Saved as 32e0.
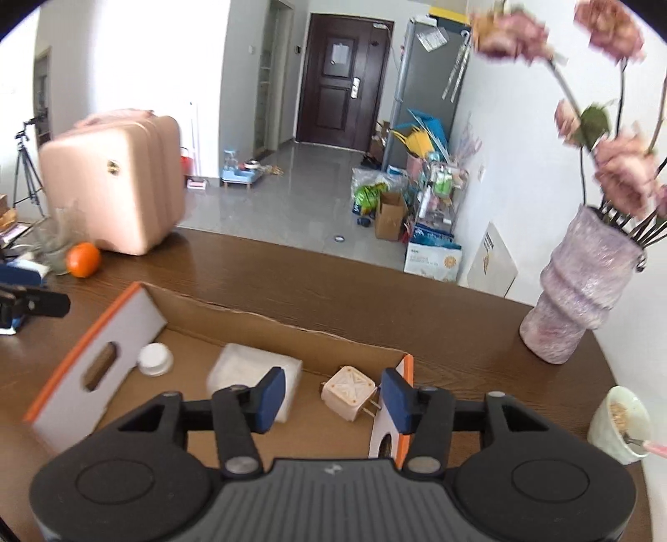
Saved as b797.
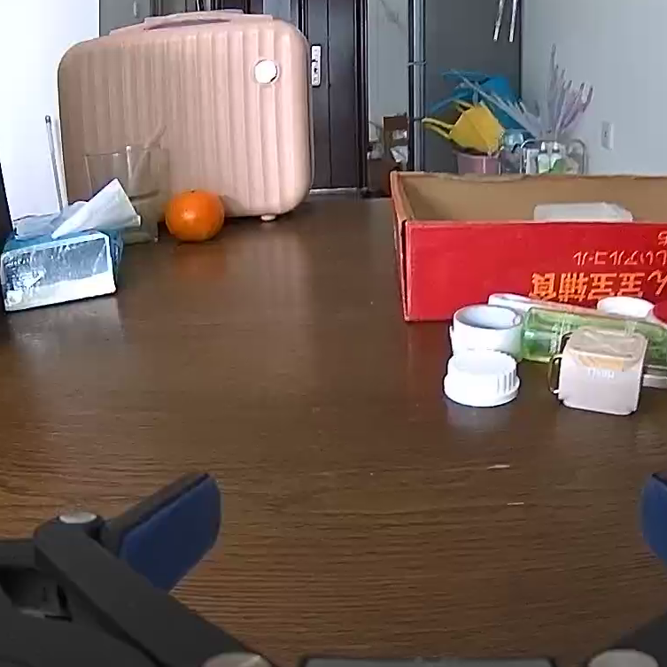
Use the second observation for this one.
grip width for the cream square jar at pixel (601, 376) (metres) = 0.043
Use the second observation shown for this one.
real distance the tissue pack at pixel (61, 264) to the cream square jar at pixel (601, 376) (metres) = 0.420
